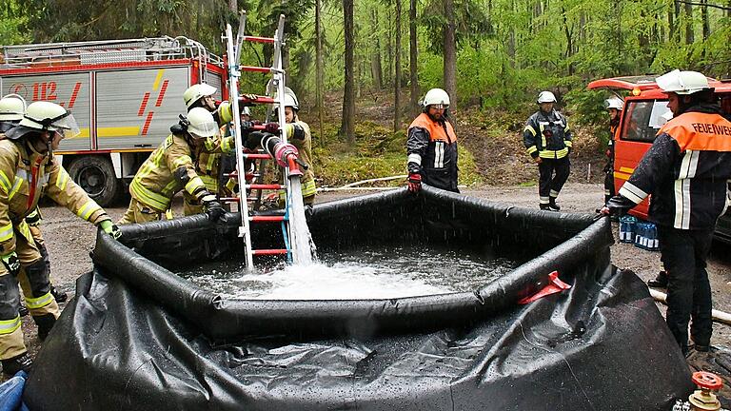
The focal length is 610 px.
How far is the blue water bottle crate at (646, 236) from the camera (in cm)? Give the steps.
Opposite edges: (646, 222), (646, 250)
True span ≈ 33.5 cm
Span in the image = 250 - 222 = 28 px
Distance from the camera = focal length * true span / span in the image = 610 * 33.5 / 28 = 729.8 cm
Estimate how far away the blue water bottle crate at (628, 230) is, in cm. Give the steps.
Opposite edges: (628, 215), (625, 243)
True span ≈ 34.8 cm
Span in the image = sqrt((628 - 625)^2 + (243 - 215)^2) = 28 px
Distance from the camera = focal length * true span / span in the image = 610 * 34.8 / 28 = 758.1 cm
